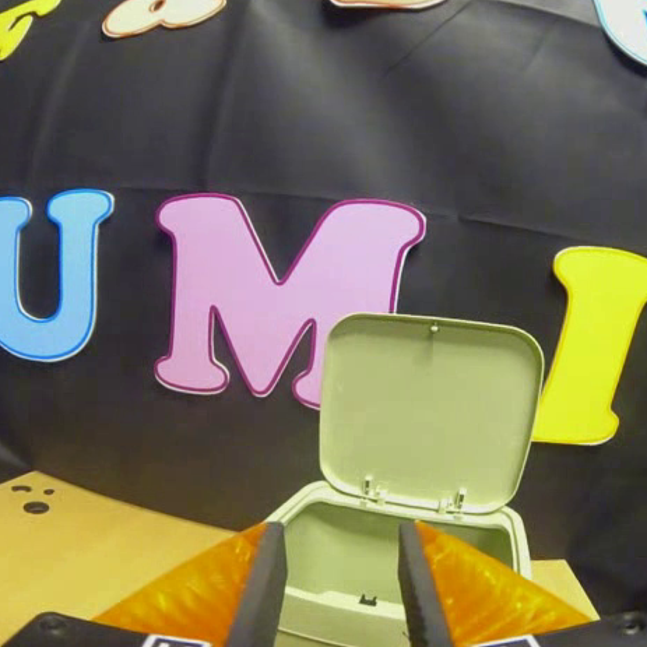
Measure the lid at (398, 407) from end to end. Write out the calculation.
Real size ≈ 19.7 cm
Edges: (322, 398), (533, 424)
Apparent size = √((533 − 322)² + (424 − 398)²) = 213 px
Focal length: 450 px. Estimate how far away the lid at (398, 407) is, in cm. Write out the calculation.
Depth = focal length × real size / apparent size = 450 × 19.7 / 213 = 41.6 cm
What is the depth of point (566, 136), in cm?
47.4
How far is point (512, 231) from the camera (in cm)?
50.7
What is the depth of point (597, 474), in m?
0.560
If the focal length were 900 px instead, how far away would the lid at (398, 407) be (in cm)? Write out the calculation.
Depth = focal length × real size / apparent size = 900 × 19.7 / 213 = 83.2 cm
